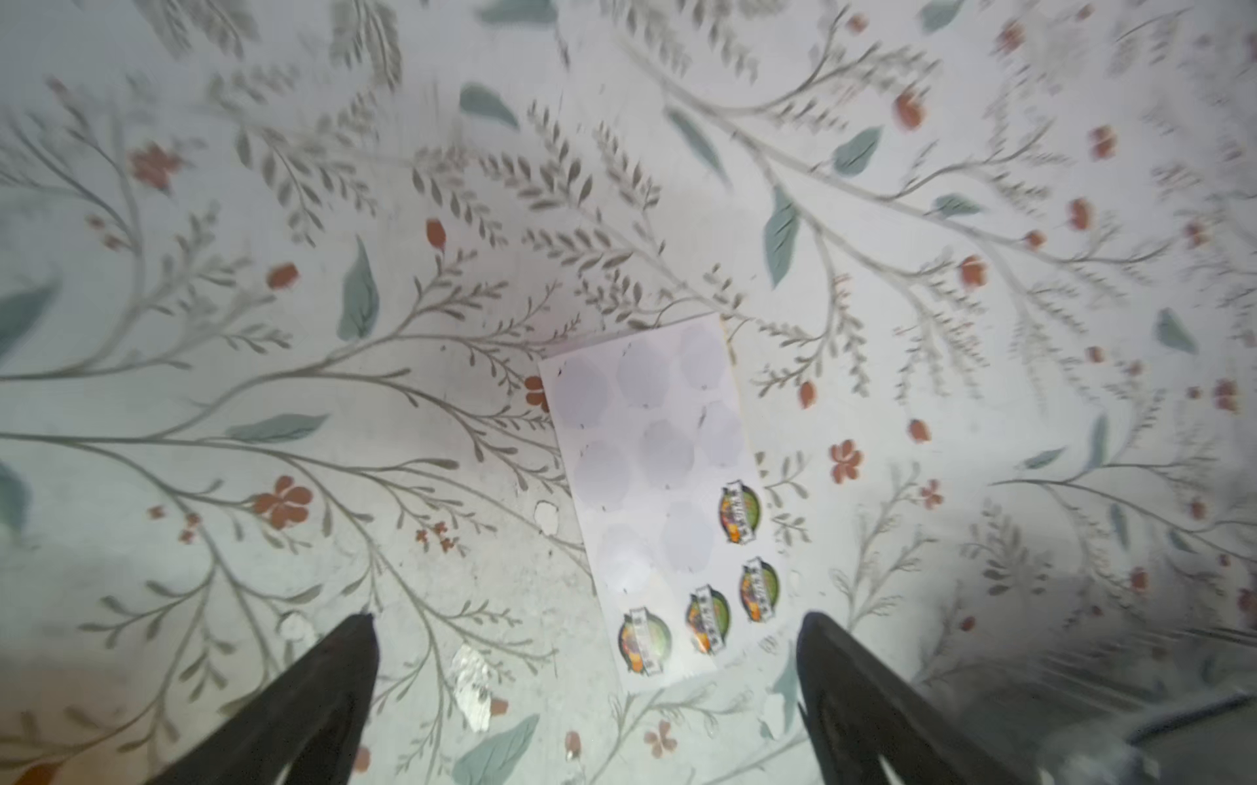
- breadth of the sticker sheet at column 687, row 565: 0.069 metres
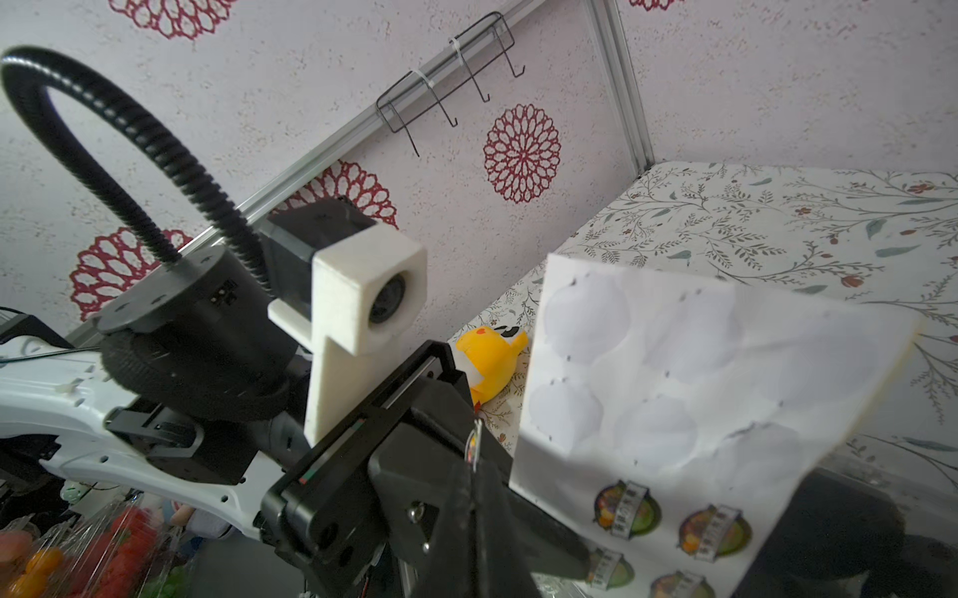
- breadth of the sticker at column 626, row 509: 0.020 metres
